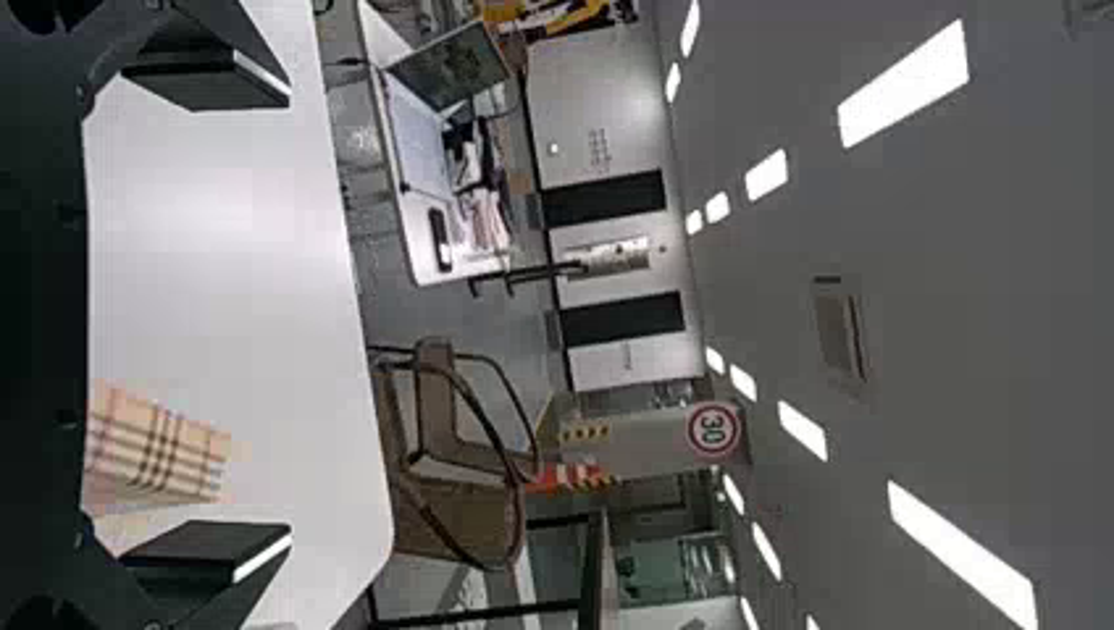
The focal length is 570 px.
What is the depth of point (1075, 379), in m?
2.046
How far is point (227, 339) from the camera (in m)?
0.434
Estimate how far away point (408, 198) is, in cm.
121.8
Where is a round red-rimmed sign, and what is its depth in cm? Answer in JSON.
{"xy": [713, 431], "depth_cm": 480.7}
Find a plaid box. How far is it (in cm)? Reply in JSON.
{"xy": [156, 452], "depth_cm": 22.0}
